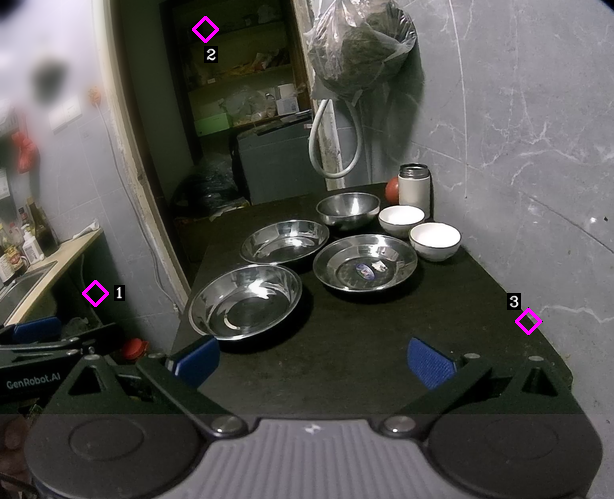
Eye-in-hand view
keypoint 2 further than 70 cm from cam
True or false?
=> true
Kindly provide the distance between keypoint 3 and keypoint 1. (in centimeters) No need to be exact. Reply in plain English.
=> Roughly 155 cm in a straight line.
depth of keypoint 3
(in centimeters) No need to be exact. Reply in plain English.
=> 30 cm.
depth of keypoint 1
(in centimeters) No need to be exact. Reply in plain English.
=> Around 115 cm.
